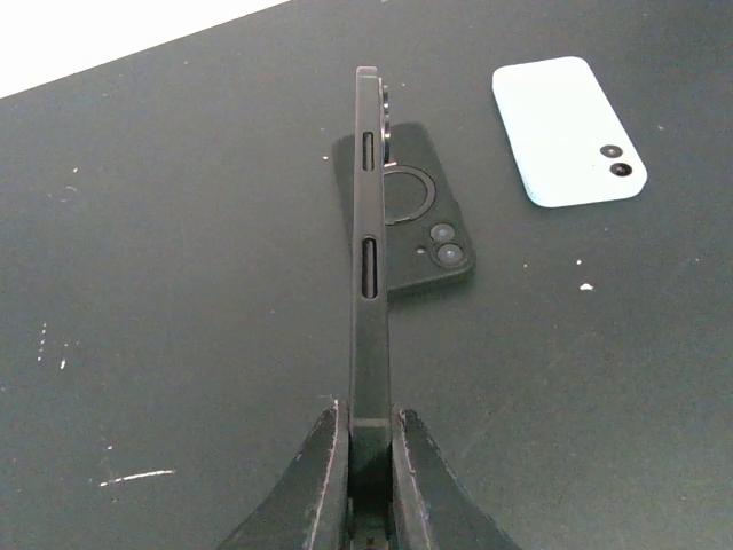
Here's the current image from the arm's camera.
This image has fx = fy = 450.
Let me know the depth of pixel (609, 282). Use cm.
Pixel (609, 282) sits about 26.2 centimeters away.

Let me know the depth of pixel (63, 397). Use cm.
Pixel (63, 397) sits about 27.7 centimeters away.

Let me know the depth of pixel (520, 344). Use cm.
Pixel (520, 344) sits about 25.0 centimeters away.

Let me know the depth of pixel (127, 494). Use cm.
Pixel (127, 494) sits about 23.8 centimeters away.

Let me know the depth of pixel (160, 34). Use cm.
Pixel (160, 34) sits about 51.0 centimeters away.

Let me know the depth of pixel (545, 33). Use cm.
Pixel (545, 33) sits about 41.0 centimeters away.

